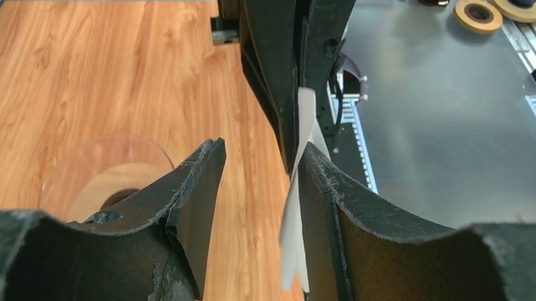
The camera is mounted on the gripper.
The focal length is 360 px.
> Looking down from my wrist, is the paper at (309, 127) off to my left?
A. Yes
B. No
B
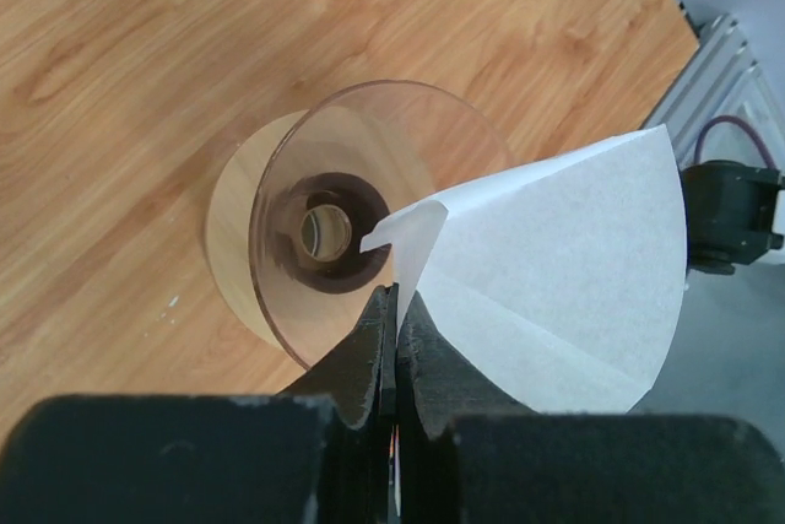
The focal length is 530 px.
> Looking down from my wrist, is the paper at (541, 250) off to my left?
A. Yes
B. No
B
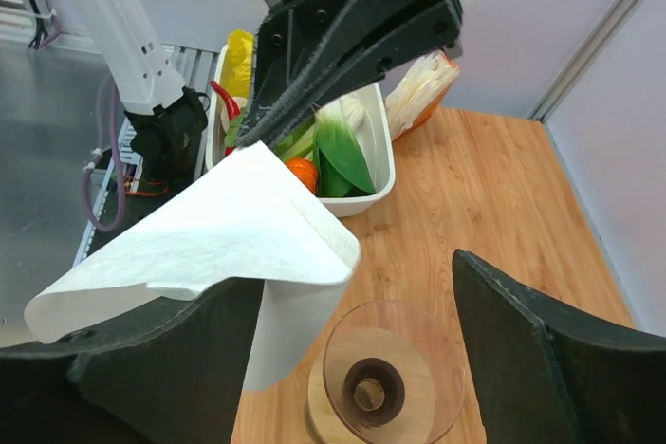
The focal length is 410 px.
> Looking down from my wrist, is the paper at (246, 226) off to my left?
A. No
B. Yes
B
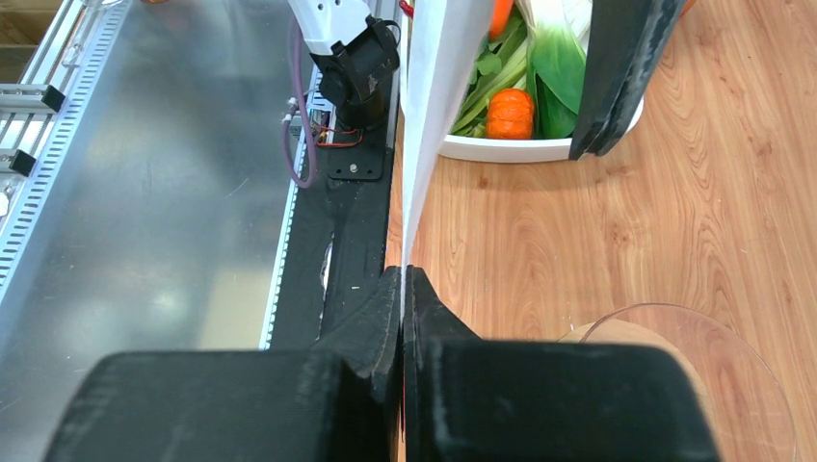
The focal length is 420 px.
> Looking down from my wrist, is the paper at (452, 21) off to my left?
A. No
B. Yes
A
